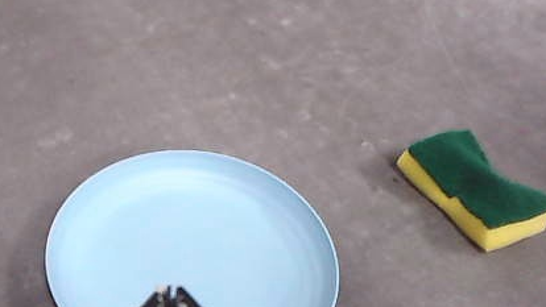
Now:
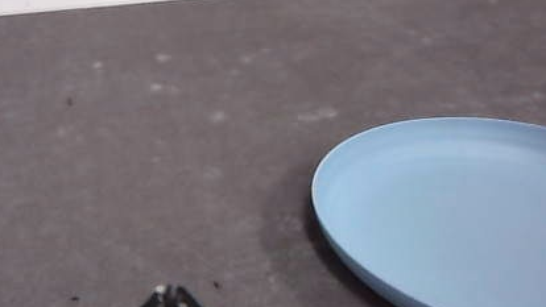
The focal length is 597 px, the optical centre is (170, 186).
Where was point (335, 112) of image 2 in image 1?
[71, 133]
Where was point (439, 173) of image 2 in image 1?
[151, 205]
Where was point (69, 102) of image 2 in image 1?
out of view
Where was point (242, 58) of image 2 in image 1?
out of view
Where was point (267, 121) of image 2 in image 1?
[9, 152]
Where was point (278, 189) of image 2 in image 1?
[22, 238]
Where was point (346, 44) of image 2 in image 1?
[79, 35]
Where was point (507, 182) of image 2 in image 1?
[199, 208]
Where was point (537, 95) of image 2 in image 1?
[232, 95]
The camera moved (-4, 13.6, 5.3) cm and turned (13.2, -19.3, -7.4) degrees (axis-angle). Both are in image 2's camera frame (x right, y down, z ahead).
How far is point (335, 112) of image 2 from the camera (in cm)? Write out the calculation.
Same point in image 1: (71, 133)
Lens distortion: small
With the camera's turn undone = (71, 133) rotated by (-13.2, 19.3, 7.4) degrees = (273, 273)
Disparity in y = 273 − 112 = 161 px
Pixels from centre = 273 − 186 = 87 px
Depth = (focal length × move down − pixels from centre × move ahead) / disparity = (597 × 13.6 − 87 × 5.3) / 161 = (8119.2 − 461.1) / 161 = 7658.1 / 161 = 47.6 cm
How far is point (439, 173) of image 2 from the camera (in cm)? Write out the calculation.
Same point in image 1: (151, 205)
Lens distortion: small
With the camera's turn undone = (151, 205) rotated by (-13.2, 19.3, 7.4) degrees = (349, 363)
Disparity in y = 363 − 173 = 190 px
Pixels from centre = 363 − 186 = 177 px
Depth = (focal length × move down − pixels from centre × move ahead) / disparity = (597 × 13.6 − 177 × 5.3) / 190 = (8119.2 − 938.1) / 190 = 7181.1 / 190 = 37.8 cm
